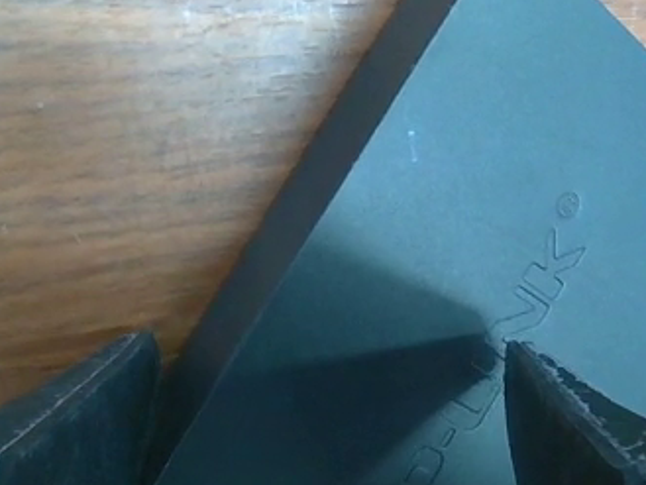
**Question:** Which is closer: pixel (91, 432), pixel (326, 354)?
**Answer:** Going with pixel (91, 432).

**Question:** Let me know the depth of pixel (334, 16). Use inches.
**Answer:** 6.0 in.

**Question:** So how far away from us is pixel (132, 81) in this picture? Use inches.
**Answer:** About 5.6 in.

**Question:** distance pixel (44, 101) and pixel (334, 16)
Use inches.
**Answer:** Around 2.3 in, point to point.

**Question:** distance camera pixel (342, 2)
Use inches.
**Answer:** It's 6.0 in away.

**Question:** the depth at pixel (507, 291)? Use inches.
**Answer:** It's about 5.8 in away.

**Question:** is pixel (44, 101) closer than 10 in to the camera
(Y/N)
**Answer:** Y

